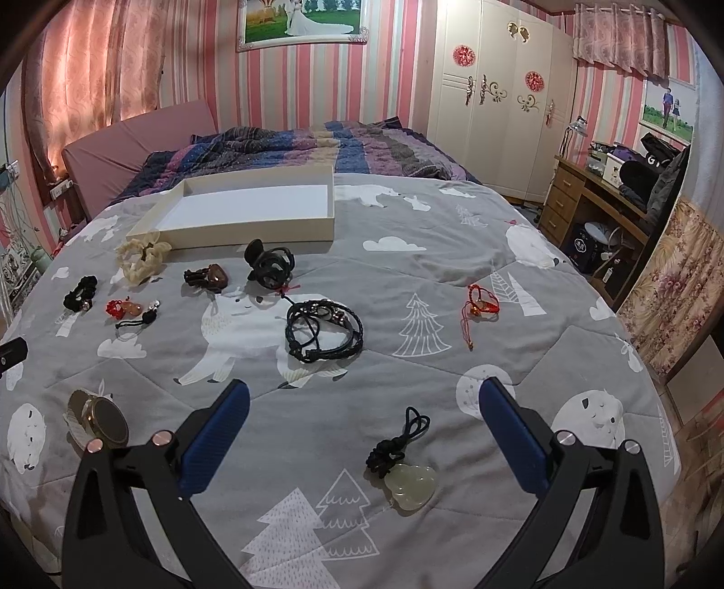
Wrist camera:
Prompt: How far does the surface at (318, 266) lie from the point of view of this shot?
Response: 32.1 centimeters

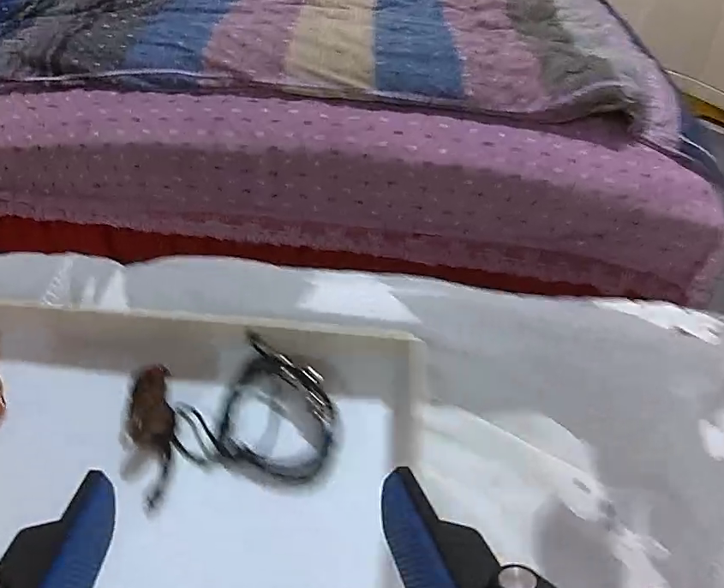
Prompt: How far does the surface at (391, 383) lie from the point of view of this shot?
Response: 28.8 centimeters

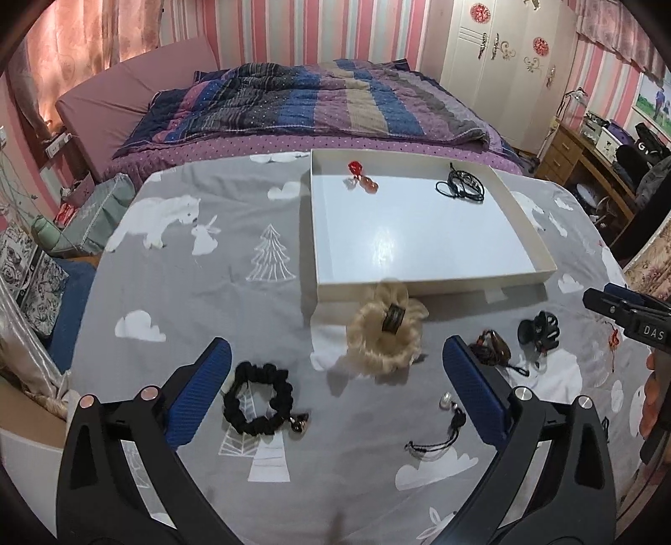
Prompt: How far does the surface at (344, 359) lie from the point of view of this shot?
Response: 22.5 centimeters

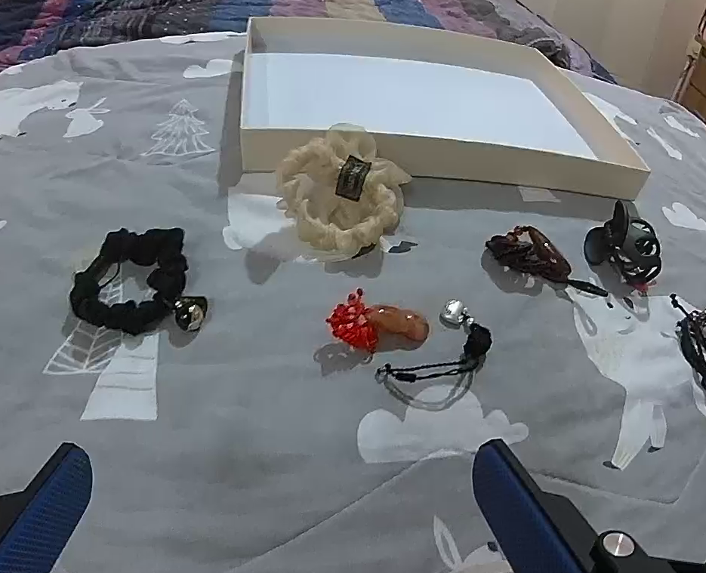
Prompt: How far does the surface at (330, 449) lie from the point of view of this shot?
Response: 18.7 centimeters

